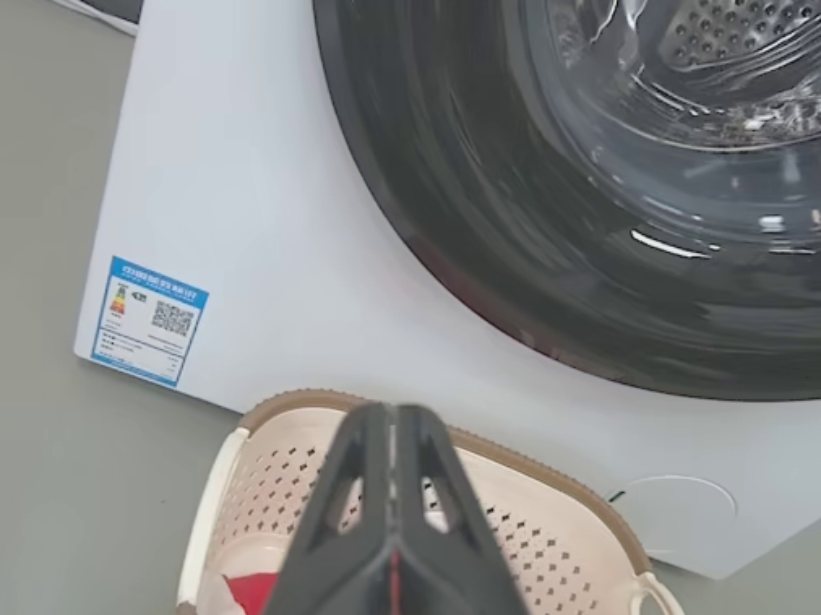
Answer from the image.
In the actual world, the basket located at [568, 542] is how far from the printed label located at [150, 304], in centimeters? 33.3 cm
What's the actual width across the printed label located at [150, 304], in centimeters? 6.4 cm
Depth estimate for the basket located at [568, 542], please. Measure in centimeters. 55.2 cm
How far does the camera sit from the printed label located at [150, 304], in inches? 21.4 in
